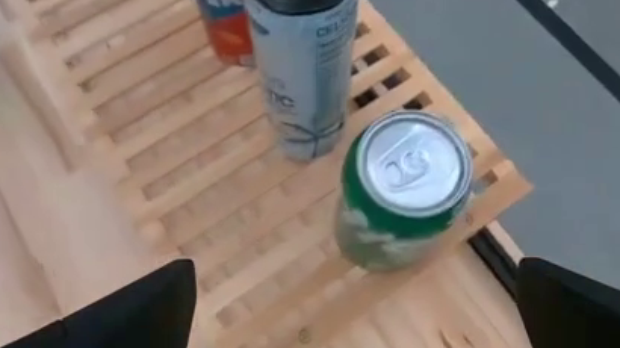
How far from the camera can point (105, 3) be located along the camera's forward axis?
422 mm

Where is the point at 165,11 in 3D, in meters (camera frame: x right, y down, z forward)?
(-0.121, -0.136, 0.420)

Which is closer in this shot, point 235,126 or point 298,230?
point 298,230

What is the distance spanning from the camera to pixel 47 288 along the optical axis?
50.0 centimetres

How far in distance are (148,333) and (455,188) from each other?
0.473 ft

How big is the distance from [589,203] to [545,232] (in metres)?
0.16

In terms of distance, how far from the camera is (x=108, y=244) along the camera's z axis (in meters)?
0.52

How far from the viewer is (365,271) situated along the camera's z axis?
13.15 inches

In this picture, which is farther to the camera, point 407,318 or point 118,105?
point 407,318

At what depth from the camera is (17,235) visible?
1.710ft

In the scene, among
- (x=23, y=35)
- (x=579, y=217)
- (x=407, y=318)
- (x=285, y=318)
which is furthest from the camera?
(x=579, y=217)

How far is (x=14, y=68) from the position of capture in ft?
1.97

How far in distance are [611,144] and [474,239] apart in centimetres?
115.7

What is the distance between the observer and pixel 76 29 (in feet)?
1.36

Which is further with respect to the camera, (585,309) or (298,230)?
(298,230)

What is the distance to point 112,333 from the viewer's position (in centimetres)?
7.1

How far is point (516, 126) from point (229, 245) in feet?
4.20

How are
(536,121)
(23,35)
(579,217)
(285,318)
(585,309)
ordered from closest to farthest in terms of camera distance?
(585,309), (285,318), (23,35), (579,217), (536,121)

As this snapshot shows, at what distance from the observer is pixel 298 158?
1.162ft

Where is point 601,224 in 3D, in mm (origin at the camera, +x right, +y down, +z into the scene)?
(796, 139, 1322)

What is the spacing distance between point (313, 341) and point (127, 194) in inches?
6.69

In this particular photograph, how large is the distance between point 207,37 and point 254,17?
16.0 centimetres

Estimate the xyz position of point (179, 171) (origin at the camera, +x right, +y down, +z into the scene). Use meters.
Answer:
(-0.097, -0.001, 0.367)
